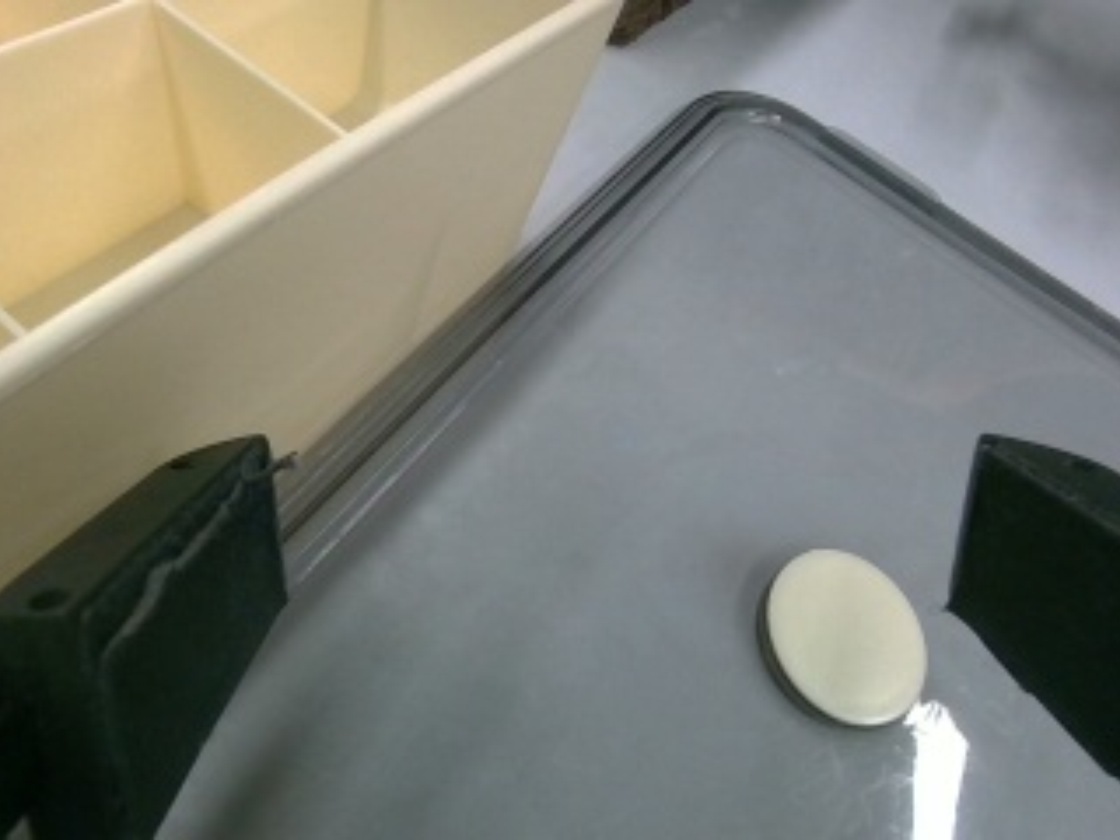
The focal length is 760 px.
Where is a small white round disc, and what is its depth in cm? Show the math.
Pixel: (845, 638)
Opposite edges: (789, 568), (905, 708)
Size in the image = sqrt((905 - 789)**2 + (708 - 568)**2) = 182 px
Actual size ~ 3.4 cm
Depth = focal length * actual size / size in the image = 760 * 3.4 / 182 = 14.2 cm
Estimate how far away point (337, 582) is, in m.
0.14
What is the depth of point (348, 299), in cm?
11.2
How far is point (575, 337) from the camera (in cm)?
17.7
